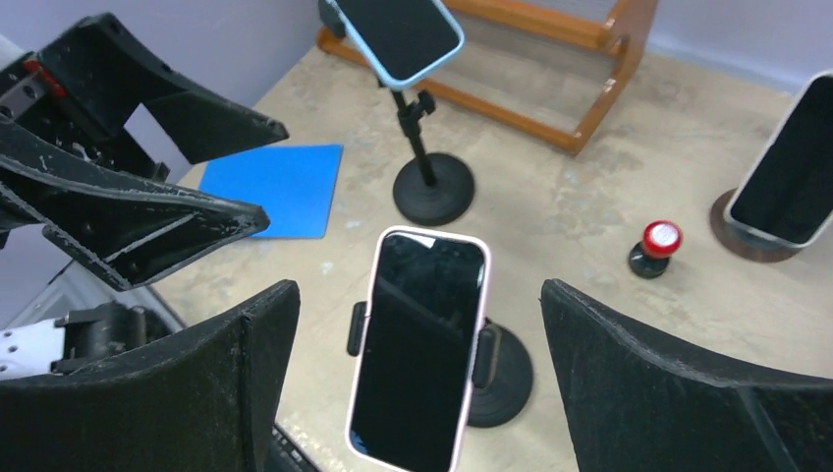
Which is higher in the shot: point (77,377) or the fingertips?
the fingertips
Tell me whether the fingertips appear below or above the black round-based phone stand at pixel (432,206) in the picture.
below
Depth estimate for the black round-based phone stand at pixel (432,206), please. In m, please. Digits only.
0.559
